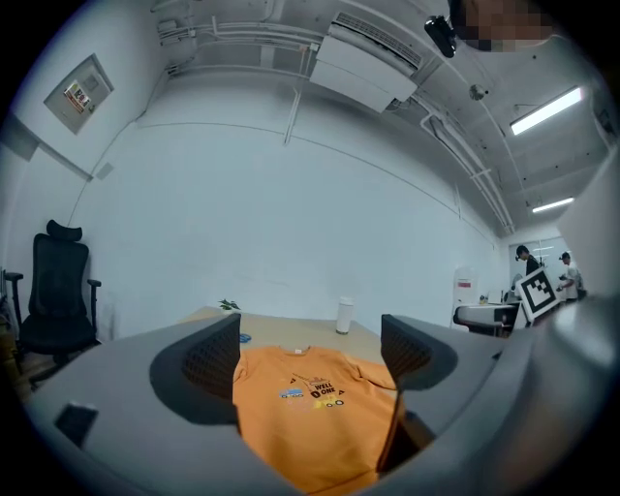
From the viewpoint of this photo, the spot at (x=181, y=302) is 0.69 m away.
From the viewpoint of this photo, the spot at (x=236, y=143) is 0.90 m away.
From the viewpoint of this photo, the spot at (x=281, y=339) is 0.56 m away.
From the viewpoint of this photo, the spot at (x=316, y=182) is 1.03 m away.
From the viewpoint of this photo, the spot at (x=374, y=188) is 1.18 m away.
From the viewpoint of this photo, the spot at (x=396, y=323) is 0.09 m away.
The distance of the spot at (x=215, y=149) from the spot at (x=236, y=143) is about 0.17 m.
